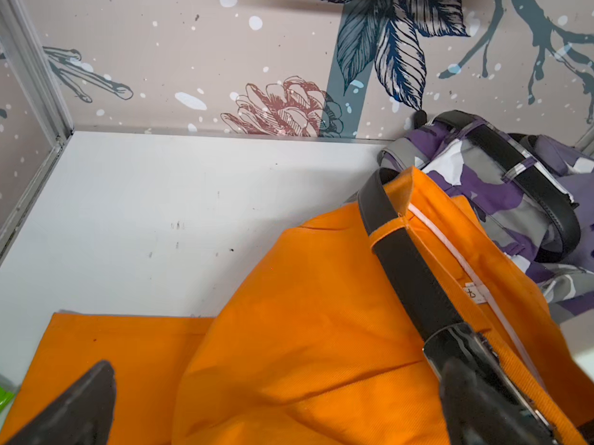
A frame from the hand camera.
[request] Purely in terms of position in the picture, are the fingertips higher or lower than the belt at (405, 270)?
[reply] The fingertips are lower in the picture.
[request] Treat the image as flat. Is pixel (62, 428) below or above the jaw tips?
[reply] Pixel (62, 428) appears below the jaw tips in the image.
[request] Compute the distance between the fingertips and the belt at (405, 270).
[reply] 21.8 cm away.
